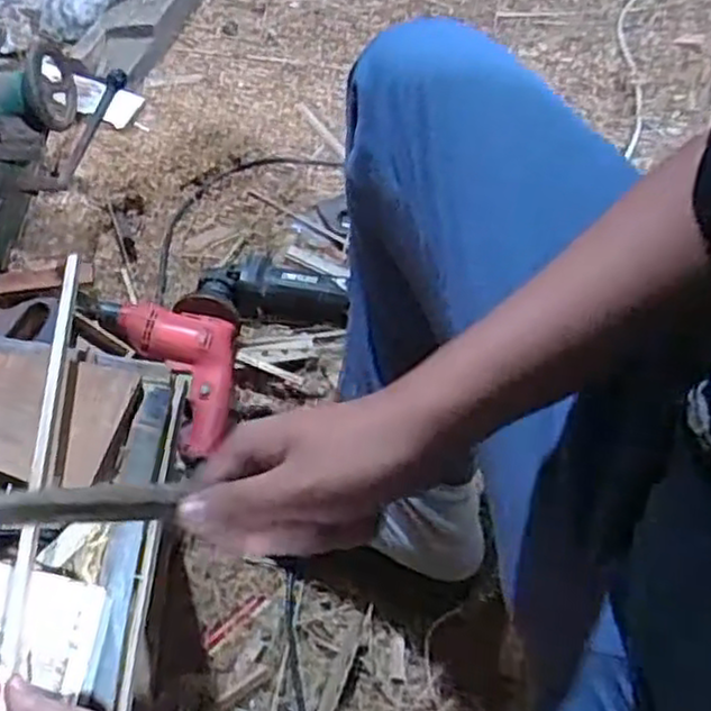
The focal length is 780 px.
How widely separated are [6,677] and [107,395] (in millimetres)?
203

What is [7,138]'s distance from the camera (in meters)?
0.942

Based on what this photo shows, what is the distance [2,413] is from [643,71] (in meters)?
1.159

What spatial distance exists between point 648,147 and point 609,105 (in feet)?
0.360

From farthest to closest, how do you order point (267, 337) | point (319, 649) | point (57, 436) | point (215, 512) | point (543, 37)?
1. point (543, 37)
2. point (267, 337)
3. point (319, 649)
4. point (57, 436)
5. point (215, 512)

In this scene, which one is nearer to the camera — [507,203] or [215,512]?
[215,512]

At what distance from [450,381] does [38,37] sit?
46.97 inches

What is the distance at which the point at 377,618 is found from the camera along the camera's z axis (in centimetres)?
90.2

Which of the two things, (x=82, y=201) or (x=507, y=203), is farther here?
(x=82, y=201)

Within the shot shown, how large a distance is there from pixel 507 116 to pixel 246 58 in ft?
2.915

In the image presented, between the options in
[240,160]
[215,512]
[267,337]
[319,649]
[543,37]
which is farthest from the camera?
[543,37]

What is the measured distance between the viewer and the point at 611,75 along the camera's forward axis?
4.359 ft

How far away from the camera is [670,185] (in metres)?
0.428

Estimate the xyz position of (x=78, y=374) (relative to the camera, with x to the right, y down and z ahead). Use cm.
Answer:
(-21.5, 1.5, 58.3)

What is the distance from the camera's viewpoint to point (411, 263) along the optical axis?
60.9 cm

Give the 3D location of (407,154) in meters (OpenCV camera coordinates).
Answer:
(0.036, -0.152, 0.588)

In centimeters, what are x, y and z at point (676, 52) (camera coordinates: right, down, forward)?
(49.6, -49.3, 132.4)

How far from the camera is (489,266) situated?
580mm

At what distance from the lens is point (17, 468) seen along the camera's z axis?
0.535m

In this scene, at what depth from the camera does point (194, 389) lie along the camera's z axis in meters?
0.944

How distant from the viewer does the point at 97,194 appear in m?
1.125

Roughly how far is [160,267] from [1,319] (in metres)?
0.237

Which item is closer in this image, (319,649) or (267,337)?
(319,649)
